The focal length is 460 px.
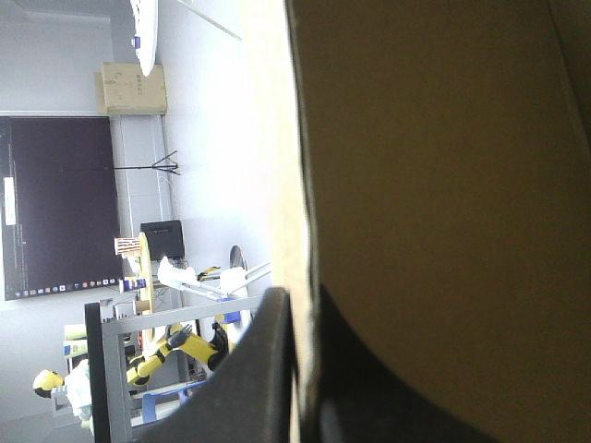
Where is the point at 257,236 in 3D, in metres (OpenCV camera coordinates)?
(-0.232, 0.259, 3.076)

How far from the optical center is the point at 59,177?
16.326 ft

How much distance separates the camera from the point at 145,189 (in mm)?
5316

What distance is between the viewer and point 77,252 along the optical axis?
194.06 inches

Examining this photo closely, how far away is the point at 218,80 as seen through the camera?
11.833 ft

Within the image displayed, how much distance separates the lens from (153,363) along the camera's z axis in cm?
298.2

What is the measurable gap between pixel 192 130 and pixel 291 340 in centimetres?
445.3

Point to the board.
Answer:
(443,185)

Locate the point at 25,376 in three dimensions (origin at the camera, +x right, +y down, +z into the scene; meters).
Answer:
(-2.650, 1.774, 4.594)

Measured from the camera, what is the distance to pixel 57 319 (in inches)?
189.62

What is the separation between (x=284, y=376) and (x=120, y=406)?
1661 millimetres

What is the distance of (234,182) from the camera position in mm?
3441

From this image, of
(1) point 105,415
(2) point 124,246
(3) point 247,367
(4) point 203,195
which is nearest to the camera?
(3) point 247,367

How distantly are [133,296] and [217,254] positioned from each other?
2.533ft

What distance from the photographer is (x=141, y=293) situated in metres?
3.150

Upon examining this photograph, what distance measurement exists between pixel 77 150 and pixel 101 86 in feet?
2.653

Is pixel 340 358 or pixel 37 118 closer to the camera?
pixel 340 358

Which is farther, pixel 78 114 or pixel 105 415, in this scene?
pixel 78 114
